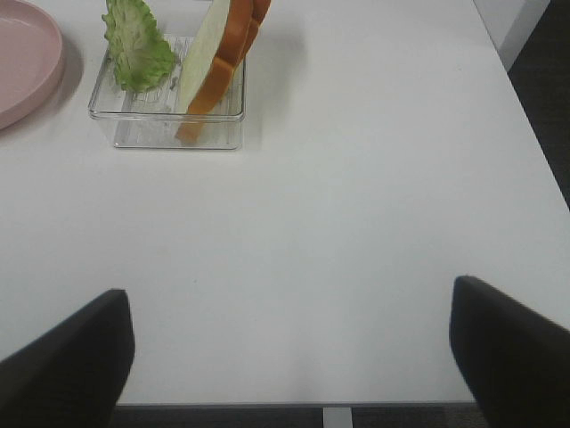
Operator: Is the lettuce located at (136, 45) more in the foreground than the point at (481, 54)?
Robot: Yep.
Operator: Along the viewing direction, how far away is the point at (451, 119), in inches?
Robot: 18.6 inches.
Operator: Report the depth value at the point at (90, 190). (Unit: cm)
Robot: 39.4 centimeters.
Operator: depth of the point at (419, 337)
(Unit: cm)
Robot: 33.7 centimeters.
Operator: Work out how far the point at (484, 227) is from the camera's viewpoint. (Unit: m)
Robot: 0.396 meters.
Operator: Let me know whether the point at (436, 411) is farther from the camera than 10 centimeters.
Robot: Yep.
